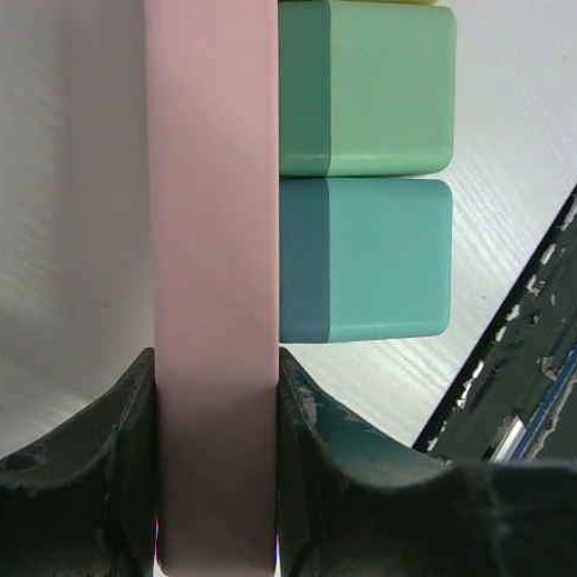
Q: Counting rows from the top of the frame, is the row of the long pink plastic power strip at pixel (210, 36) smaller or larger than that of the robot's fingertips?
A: Smaller.
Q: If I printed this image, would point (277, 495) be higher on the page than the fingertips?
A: No.
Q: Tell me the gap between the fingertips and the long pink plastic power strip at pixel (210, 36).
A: 0.083 m.
